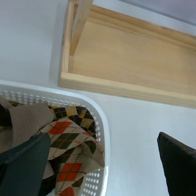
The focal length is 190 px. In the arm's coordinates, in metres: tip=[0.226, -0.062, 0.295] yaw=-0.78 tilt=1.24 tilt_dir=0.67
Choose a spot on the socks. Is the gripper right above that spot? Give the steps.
Socks: at (71, 142)
Going straight down, the gripper lands at: (62, 162)
Error right in the image ≈ 0.007 m
Error up in the image ≈ 0.030 m
Image right, in the arm's axes = (cos(yaw), sin(yaw)) = (cos(-0.78), sin(-0.78)) = (0.711, -0.703)
Image up, in the arm's axes = (-sin(yaw), cos(yaw)) = (0.703, 0.711)
Move = error right × image right + error up × image up = 0.007 × (0.711, -0.703) + 0.030 × (0.703, 0.711) = (0.026, 0.016) m
Target = tip + move = (0.226, -0.062) + (0.026, 0.016) = (0.252, -0.046) m
Distance to move = √(0.026² + 0.016²) = 0.031 m
Lined up (within 0.02 m)? 0.031 ≥ 0.02, so no
